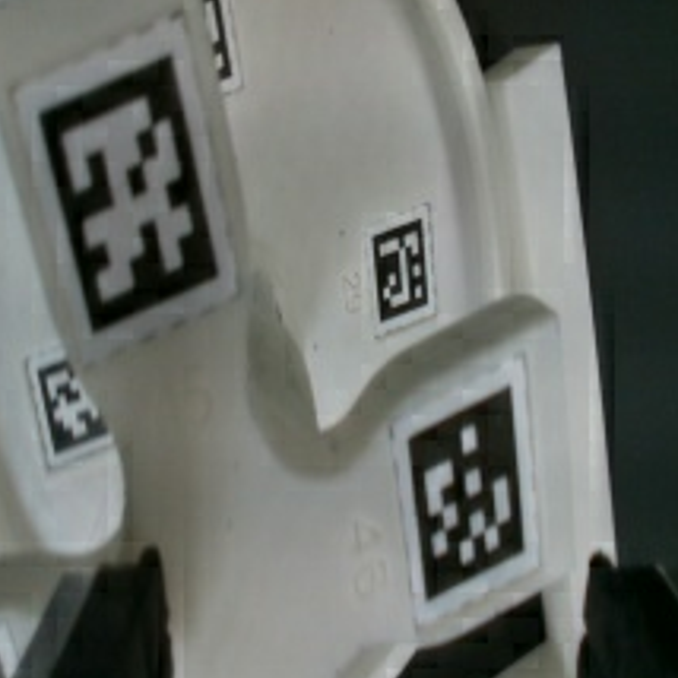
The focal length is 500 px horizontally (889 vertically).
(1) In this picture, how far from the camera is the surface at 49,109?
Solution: 71 mm
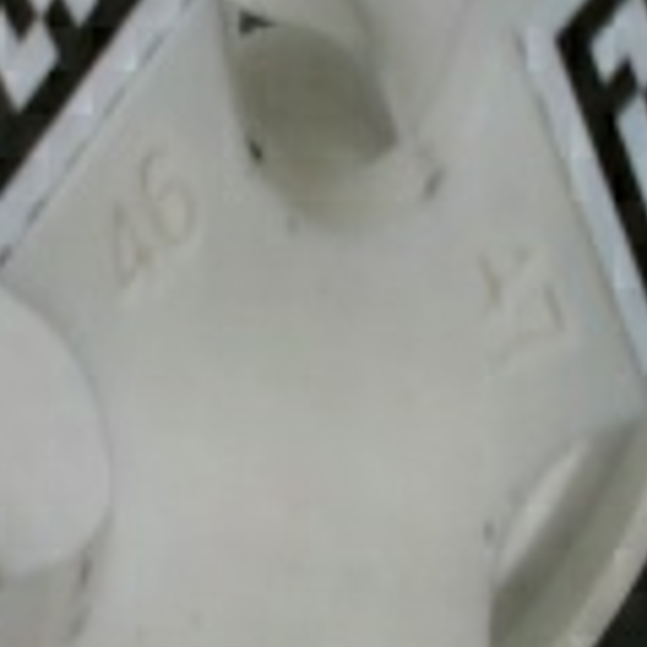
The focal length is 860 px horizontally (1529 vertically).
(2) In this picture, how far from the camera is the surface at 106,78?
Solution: 79 mm
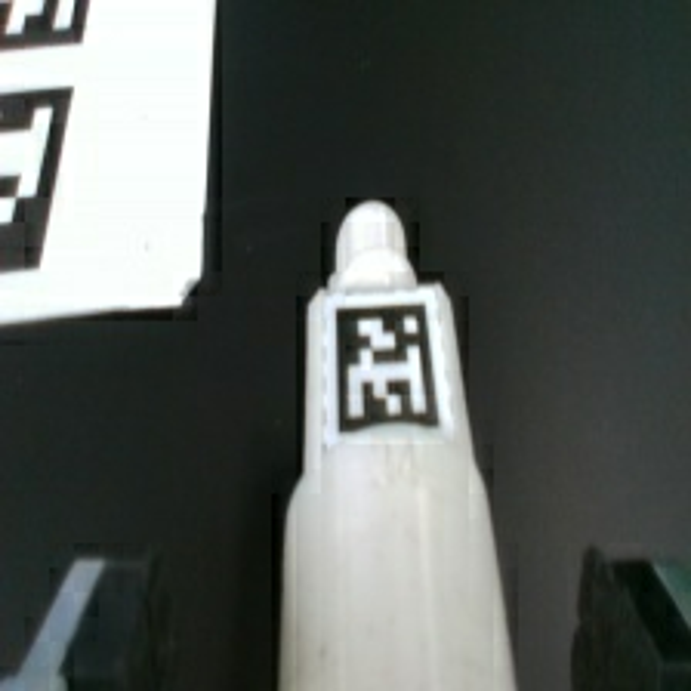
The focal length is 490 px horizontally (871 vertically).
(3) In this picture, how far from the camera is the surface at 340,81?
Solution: 182 mm
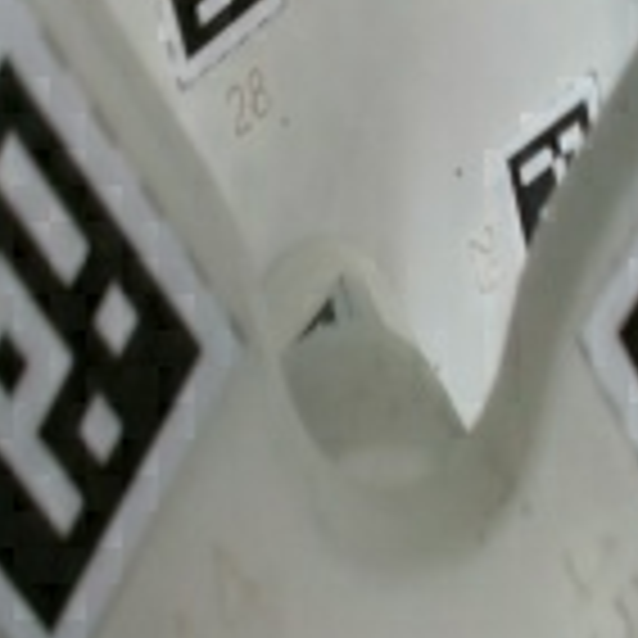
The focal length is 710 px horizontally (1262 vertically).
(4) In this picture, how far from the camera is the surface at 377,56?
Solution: 151 mm
